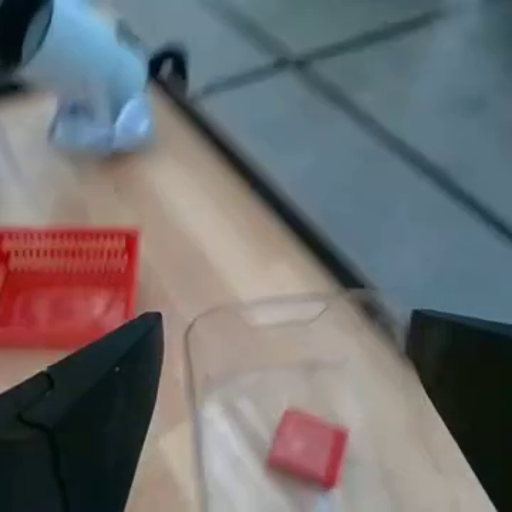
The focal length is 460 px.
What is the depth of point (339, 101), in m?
2.213
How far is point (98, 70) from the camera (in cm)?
51.4
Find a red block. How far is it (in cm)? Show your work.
Position in the image: (312, 440)
Endpoints: (275, 435), (342, 460)
Size in pixels = √((342 - 275)² + (460 - 435)²) = 72 px
Actual size ≈ 5.6 cm
Distance from the camera = focal length · actual size / size in pixels = 460 · 5.6 / 72 = 35.8 cm
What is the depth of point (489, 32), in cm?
279.3
